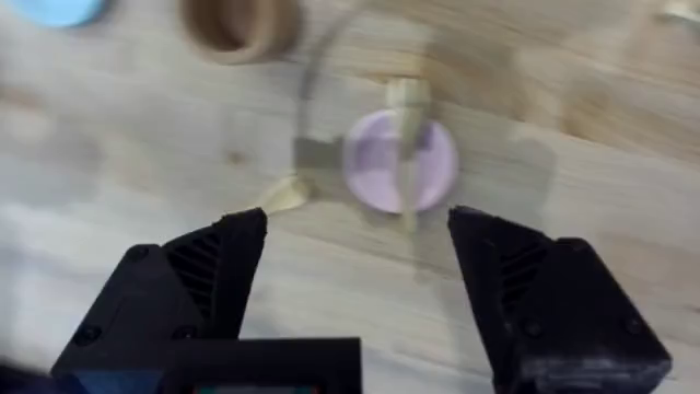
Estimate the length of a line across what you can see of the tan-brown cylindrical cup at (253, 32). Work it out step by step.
Actual span ~ 7.1 cm
Edge pixels: (187, 32), (296, 32)
Apparent span = 296 - 187 = 109 px
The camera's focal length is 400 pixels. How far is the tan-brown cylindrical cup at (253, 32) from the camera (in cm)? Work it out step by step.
Distance = focal length * actual span / apparent span = 400 * 7.1 / 109 = 26.1 cm
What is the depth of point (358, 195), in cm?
31.8
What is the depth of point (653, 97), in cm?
27.3
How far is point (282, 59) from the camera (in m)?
0.288
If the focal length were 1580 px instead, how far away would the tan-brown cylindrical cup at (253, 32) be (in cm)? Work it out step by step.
Distance = focal length * actual span / apparent span = 1580 * 7.1 / 109 = 102.9 cm
